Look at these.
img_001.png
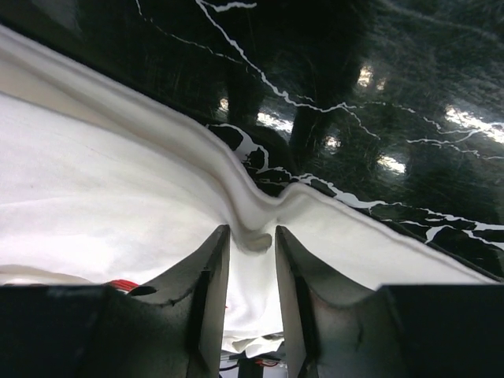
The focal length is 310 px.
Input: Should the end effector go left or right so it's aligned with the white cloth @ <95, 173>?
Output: left
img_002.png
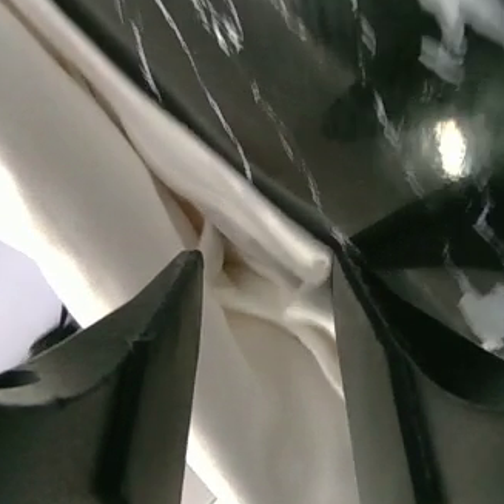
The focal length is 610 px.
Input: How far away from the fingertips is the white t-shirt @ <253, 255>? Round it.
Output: Around 2 cm, I'd say.
